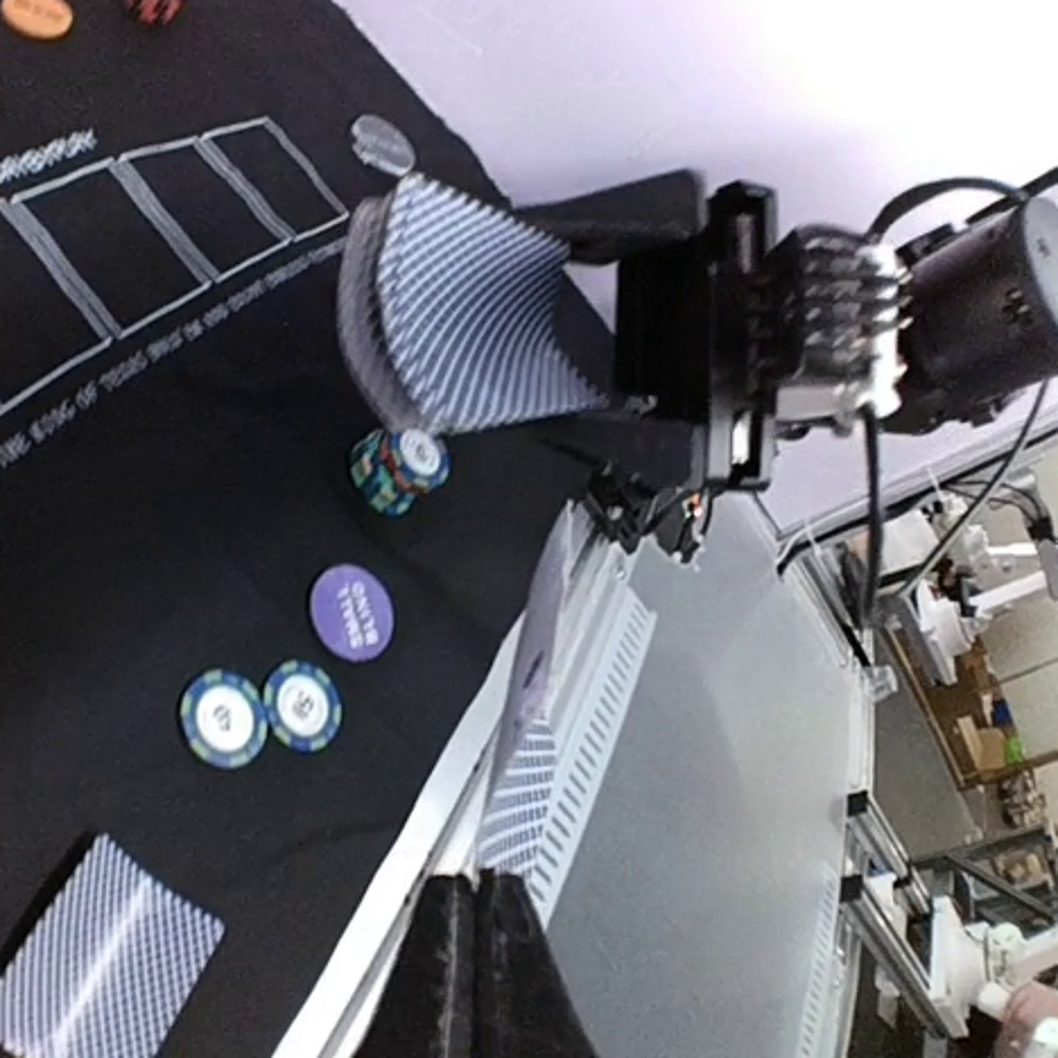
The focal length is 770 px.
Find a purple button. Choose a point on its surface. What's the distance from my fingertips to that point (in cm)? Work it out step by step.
Where the fingertips would meet: pixel (473, 902), depth: about 9.4 cm
Purple button: pixel (353, 618), depth: about 36.3 cm
Forward = object depth - fingertip depth = 36.3 - 9.4 = 26.9 cm
Right of the fingertips: about -5.6 cm
Down from the fingertips: about -0.2 cm
Straight-line distance = sqrt(forward^2 + right^2 + down^2) = sqrt(26.9^2 + (-5.6)^2 + (-0.2)^2) = 27.5 cm
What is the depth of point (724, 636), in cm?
64.5
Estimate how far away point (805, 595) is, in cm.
85.4
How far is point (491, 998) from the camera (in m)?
0.07
